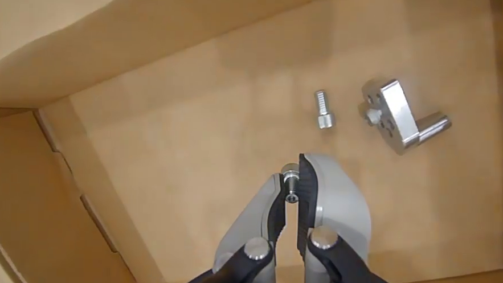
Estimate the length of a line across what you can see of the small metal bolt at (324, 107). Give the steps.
Actual size: about 2.2 cm
Opposite edges: (323, 91), (327, 128)
Apparent size = sqrt((327 - 323)^2 + (128 - 91)^2) = 37 px
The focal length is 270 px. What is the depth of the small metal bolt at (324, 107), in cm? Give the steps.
Distance = focal length * actual size / apparent size = 270 * 2.2 / 37 = 16.1 cm
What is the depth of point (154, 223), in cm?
21.0
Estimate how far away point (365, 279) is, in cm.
7.7
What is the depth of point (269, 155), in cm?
17.9
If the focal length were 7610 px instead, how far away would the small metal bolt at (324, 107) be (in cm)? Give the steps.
Distance = focal length * actual size / apparent size = 7610 * 2.2 / 37 = 452.5 cm
